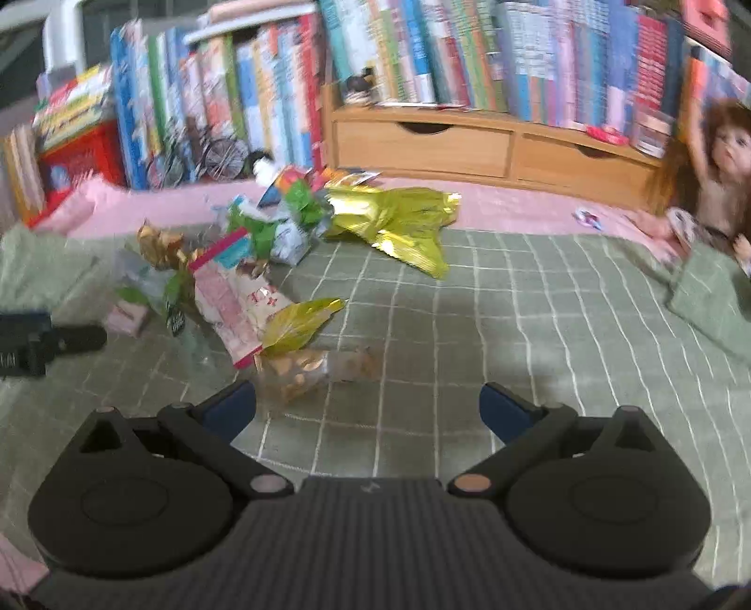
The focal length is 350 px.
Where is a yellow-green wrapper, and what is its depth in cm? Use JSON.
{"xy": [300, 322], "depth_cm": 20.7}
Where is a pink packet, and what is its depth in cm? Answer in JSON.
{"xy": [230, 300], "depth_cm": 19.7}
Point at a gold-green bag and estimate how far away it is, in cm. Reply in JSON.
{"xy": [399, 222], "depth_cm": 26.0}
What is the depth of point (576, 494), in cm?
4.8
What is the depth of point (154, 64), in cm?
35.9
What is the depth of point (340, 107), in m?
0.405
